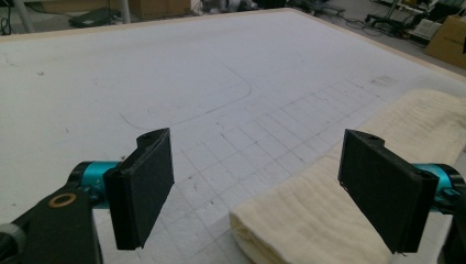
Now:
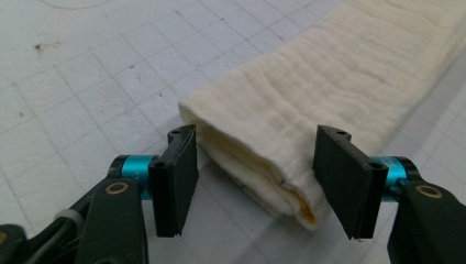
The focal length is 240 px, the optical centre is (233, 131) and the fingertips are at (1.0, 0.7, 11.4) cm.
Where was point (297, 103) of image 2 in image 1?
[320, 217]
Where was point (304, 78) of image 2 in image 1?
[324, 197]
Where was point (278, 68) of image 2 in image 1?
[303, 189]
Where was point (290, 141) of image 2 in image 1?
[317, 246]
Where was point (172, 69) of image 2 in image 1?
[220, 181]
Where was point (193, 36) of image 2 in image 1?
[235, 155]
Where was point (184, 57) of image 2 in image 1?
[228, 172]
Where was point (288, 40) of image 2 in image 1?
[308, 164]
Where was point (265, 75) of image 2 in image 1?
[294, 194]
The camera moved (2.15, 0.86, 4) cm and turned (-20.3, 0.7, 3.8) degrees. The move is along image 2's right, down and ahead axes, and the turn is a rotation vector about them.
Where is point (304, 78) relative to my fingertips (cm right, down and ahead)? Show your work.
Same point in image 1: (324, 197)
Lens distortion: small
Corrected for the turn = (324, 197) rotated by (20.3, -0.7, -3.8) degrees = (319, 104)
Shift in y = 104 − 78 = 26 px
Pixels from centre = 104 − 131 = -27 px
Depth = (focal length × move down − pixels from centre × move ahead) / shift = (240 × 0.86 − (-27) × 4) / 26 = (206.4 − (-108)) / 26 = 314.4 / 26 = 12.1 cm
Right of the camera = (x − centre x) × depth / focal length = (304 − 233) × 12.1 / 240 = 3.6 cm
Down from the camera = (y − centre y) × depth / focal length = (78 − 131) × 12.1 / 240 = -2.7 cm
From the fingertips = (right, down, depth) − fingertips = (3.6, -2.7, 12.1) − (1.0, 0.7, 11.4) = (2.6, -3.4, 0.7) cm
Would closing now pinch that exact spot? no
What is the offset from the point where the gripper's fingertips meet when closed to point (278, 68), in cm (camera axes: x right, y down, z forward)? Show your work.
Same point in image 1: (303, 189)
Lens distortion: small
Corrected for the turn = (303, 189) rotated by (20.3, -0.7, -3.8) degrees = (299, 98)
Shift in y = 98 − 68 = 30 px
Pixels from centre = 98 − 131 = -33 px
Depth = (focal length × move down − pixels from centre × move ahead) / shift = (240 × 0.86 − (-33) × 4) / 30 = (206.4 − (-132)) / 30 = 338.4 / 30 = 11.3 cm
Right of the camera = (x − centre x) × depth / focal length = (278 − 233) × 11.3 / 240 = 2.1 cm
Down from the camera = (y − centre y) × depth / focal length = (68 − 131) × 11.3 / 240 = -3.0 cm
From the fingertips = (right, down, depth) − fingertips = (2.1, -3.0, 11.3) − (1.0, 0.7, 11.4) = (1.1, -3.7, -0.1) cm
Would closing now pinch that exact spot? no
